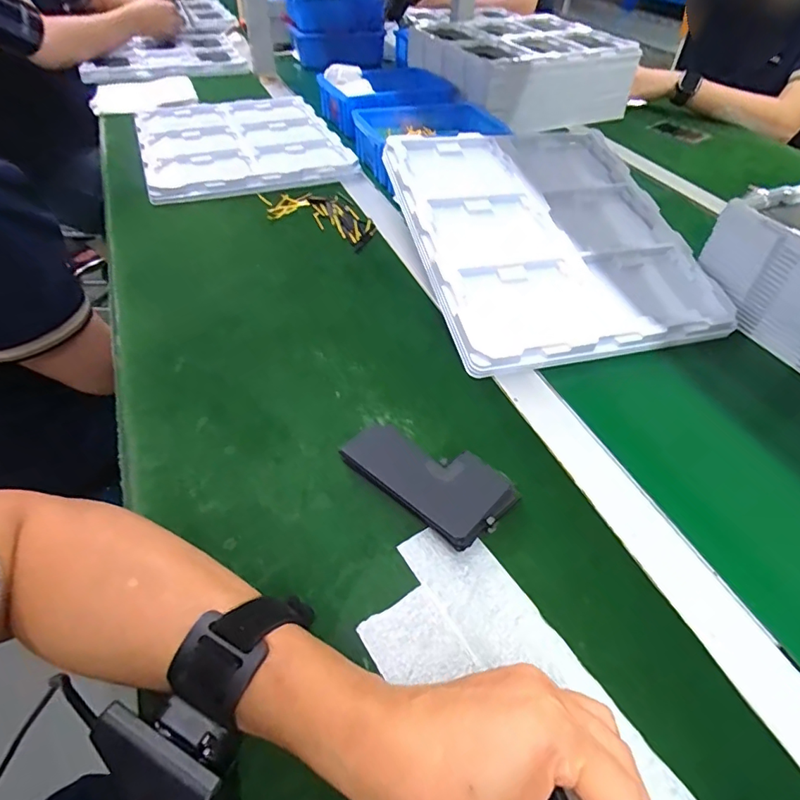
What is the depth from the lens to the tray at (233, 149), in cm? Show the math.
Edges: (144, 179), (354, 152)
Physical size across the line of sight ≈ 32.6 cm
Size in pixels = √((354 − 144)² + (179 − 152)²) = 212 px
Focal length ≈ 510 px
Depth = focal length × physical size / size in pixels = 510 × 32.6 / 212 = 78.4 cm
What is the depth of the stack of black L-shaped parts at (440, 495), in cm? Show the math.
Edges: (366, 427), (494, 527)
Physical size across the line of sight ≈ 11.5 cm
Size in pixels = √((494 − 366)² + (527 − 427)²) = 162 px
Depth = focal length × physical size / size in pixels = 510 × 11.5 / 162 = 36.2 cm
